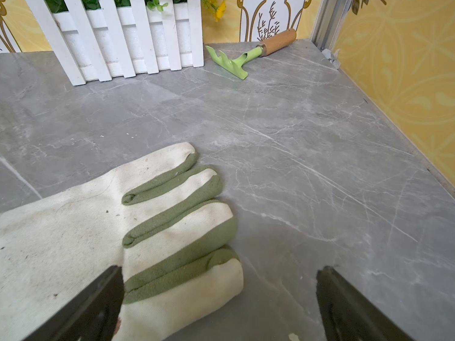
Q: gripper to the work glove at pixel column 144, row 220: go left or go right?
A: My answer: left.
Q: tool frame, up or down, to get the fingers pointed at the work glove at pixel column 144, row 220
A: Move the gripper down.
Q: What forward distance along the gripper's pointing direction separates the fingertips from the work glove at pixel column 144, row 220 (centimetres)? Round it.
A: 7 centimetres along the approach axis.
